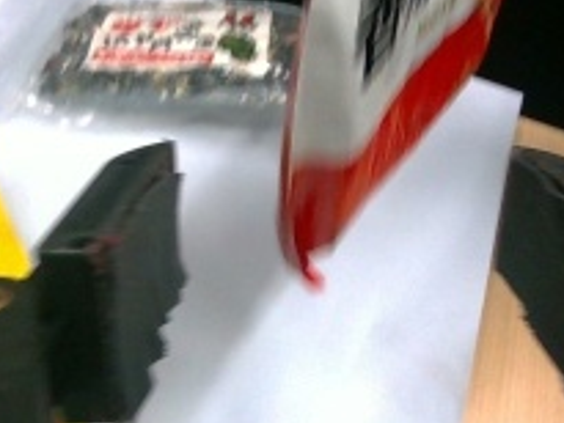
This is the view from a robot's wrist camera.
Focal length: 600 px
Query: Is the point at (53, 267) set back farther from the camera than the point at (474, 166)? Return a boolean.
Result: false
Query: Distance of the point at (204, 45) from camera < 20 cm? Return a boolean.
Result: false
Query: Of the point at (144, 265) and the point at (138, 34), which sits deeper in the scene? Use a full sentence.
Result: Of the point at (144, 265) and the point at (138, 34), the more remote from the camera is the point at (138, 34).
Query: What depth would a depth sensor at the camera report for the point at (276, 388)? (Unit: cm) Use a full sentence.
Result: Measured from the camera, the point at (276, 388) is 25.6 cm away.
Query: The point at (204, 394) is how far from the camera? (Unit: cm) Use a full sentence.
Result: In camera coordinates, the point at (204, 394) has a depth of 24.9 cm.
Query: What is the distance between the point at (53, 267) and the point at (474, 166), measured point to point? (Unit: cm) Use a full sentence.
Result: Measured point to point, the point at (53, 267) and the point at (474, 166) are 36.3 cm apart.
